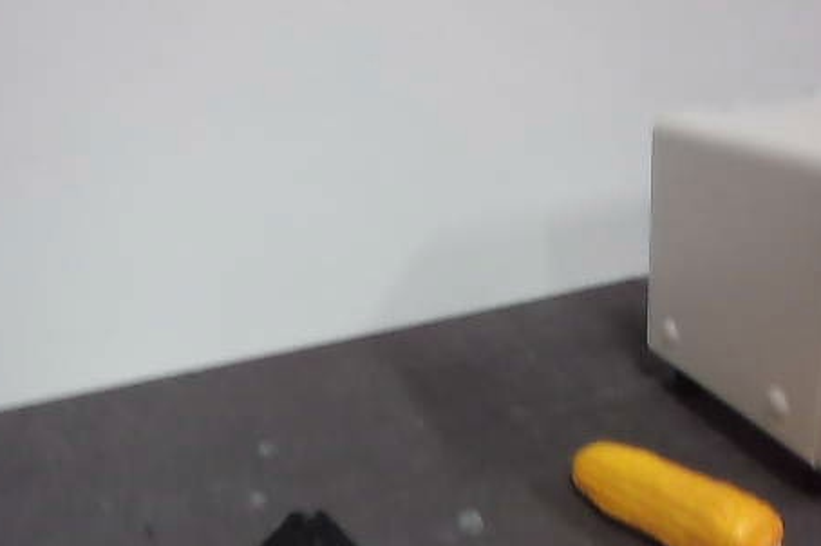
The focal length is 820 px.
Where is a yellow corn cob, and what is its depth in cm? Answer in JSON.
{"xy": [679, 508], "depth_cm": 43.9}
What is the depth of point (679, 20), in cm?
75.7
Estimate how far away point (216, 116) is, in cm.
72.0
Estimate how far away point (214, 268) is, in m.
0.77
